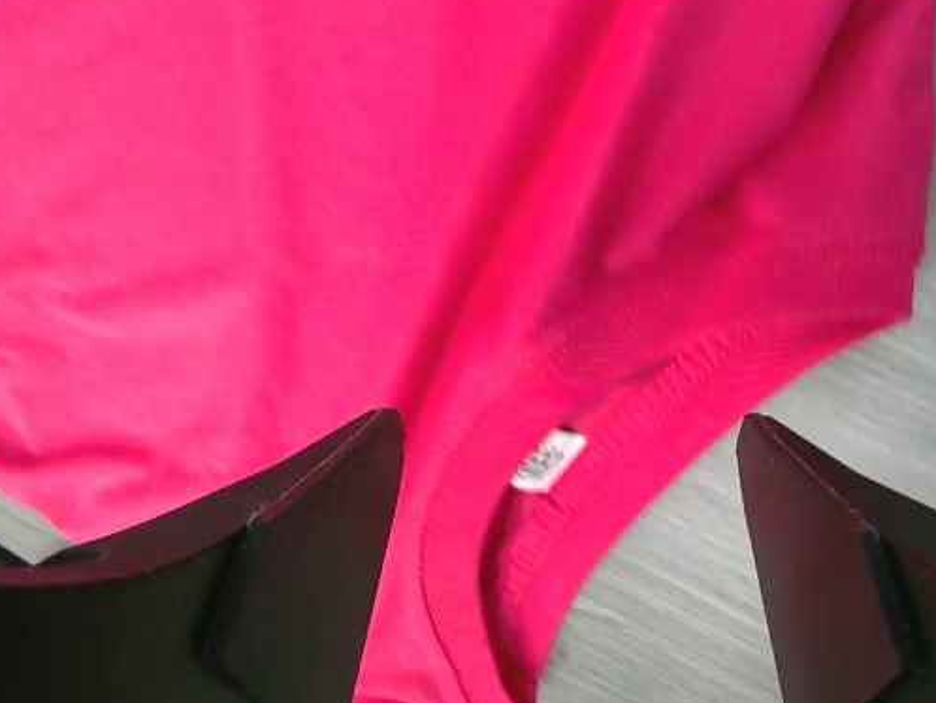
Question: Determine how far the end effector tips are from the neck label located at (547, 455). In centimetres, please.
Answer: 8.3 cm

